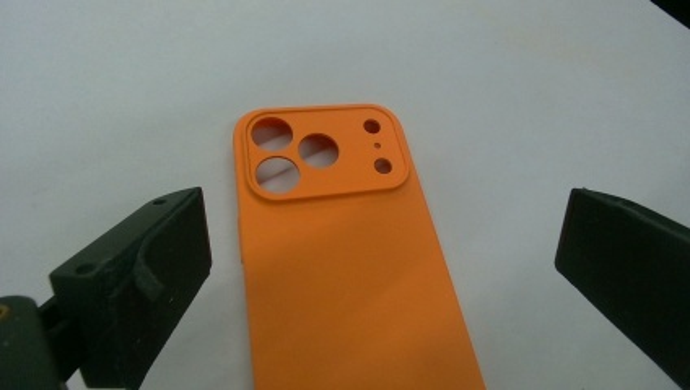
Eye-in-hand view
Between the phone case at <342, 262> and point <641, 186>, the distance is 16.9 centimetres.
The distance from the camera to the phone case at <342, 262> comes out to 13.2 centimetres.
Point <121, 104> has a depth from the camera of 15.7 centimetres.
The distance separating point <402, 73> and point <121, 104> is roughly 13.9 centimetres.
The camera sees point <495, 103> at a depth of 19.5 centimetres.
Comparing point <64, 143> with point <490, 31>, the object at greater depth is point <490, 31>.
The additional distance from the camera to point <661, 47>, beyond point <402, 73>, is 5.1 centimetres.
